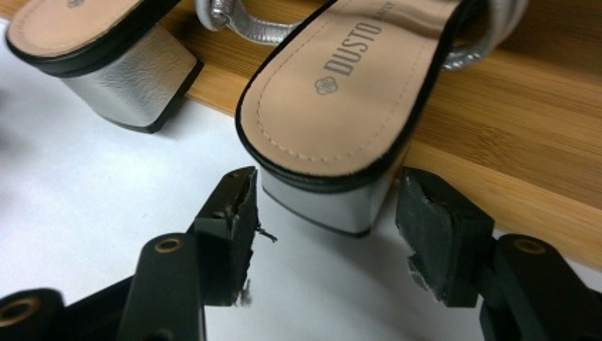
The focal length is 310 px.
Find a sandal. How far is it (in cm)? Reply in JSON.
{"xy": [97, 43], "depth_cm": 11.8}
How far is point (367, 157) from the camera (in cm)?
8.7
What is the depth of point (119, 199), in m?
0.17
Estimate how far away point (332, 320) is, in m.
0.13
